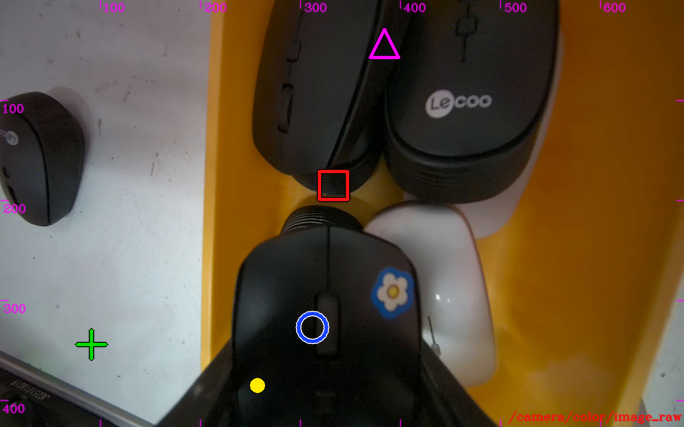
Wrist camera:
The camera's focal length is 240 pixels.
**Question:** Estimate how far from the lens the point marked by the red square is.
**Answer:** 5.3 in

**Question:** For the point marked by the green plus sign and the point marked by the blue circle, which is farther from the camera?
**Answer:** The point marked by the green plus sign

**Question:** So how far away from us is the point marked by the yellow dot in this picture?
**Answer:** 3.0 in

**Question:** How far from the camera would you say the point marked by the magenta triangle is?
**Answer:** 3.6 in

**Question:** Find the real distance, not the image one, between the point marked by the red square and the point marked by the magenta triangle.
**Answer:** 2.6 in

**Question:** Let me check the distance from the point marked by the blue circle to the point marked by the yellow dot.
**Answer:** 1.0 in

